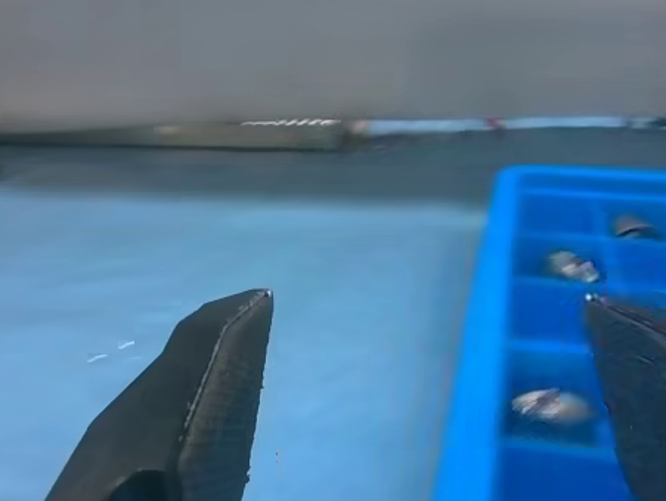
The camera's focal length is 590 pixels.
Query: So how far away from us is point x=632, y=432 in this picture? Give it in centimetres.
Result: Approximately 8.5 cm.
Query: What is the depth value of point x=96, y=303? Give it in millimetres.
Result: Approximately 363 mm.
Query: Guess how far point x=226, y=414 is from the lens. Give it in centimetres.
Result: Approximately 7.8 cm.
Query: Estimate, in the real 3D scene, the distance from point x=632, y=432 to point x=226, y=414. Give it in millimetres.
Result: Approximately 60 mm.
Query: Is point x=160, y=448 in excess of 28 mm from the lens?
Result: Yes.
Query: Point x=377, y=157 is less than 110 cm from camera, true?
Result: Yes.
